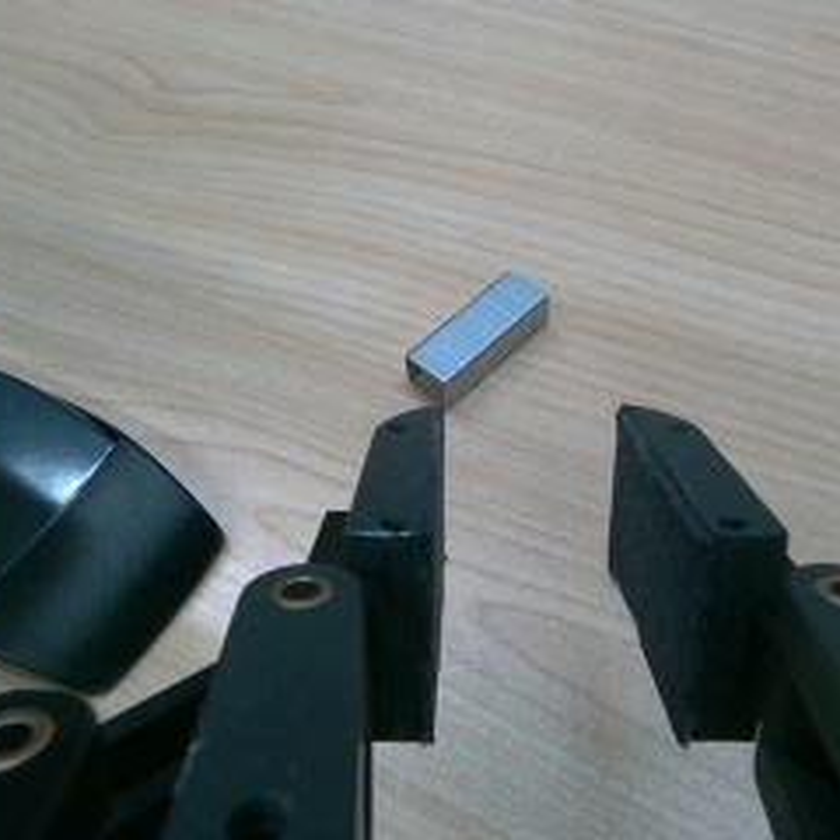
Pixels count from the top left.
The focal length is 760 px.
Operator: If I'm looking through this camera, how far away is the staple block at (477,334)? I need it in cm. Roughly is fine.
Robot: Depth: 17 cm.
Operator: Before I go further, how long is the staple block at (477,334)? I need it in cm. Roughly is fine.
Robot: Best guess, 4 cm.
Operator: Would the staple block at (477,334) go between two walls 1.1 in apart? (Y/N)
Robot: Y
